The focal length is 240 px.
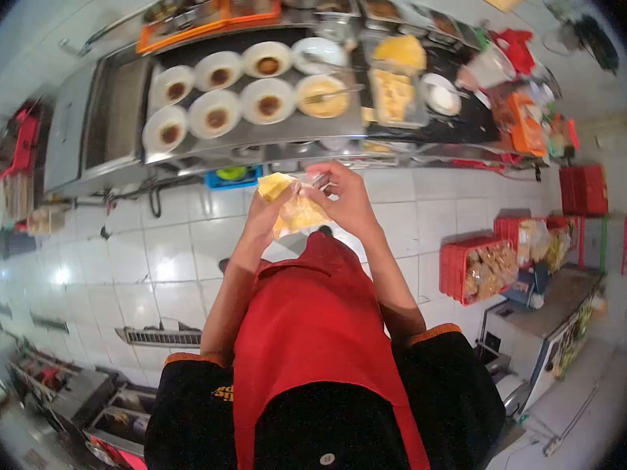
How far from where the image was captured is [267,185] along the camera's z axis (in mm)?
424

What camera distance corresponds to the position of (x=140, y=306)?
1.437 m

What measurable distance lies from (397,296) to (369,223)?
0.469 ft

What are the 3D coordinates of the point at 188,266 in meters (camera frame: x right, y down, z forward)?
(-0.869, 0.217, 1.512)

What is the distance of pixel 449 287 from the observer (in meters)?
1.588

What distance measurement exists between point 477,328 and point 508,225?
3.620 ft

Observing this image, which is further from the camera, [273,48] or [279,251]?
[279,251]

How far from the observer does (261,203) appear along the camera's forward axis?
1.339ft

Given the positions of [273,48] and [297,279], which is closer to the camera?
[297,279]

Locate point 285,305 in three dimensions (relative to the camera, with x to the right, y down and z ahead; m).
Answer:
(-0.048, 0.120, 0.400)

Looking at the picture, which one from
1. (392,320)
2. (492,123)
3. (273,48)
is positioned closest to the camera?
(392,320)

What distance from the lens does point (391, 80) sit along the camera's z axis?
26.68 inches

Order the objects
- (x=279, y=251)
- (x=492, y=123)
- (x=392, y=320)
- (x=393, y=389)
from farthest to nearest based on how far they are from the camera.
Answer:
(x=279, y=251), (x=492, y=123), (x=392, y=320), (x=393, y=389)

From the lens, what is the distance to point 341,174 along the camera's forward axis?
37.4cm

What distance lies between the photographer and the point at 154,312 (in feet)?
4.793

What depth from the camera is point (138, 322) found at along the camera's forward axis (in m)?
1.429

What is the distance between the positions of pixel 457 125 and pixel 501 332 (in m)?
1.957

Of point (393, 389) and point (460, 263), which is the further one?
point (460, 263)

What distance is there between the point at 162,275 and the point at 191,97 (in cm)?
126.6

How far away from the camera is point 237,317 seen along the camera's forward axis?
1.357ft

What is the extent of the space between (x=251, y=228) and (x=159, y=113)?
22.97 inches

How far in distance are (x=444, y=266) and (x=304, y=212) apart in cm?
162.0

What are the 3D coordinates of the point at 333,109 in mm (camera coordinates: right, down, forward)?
(63, -380, 659)
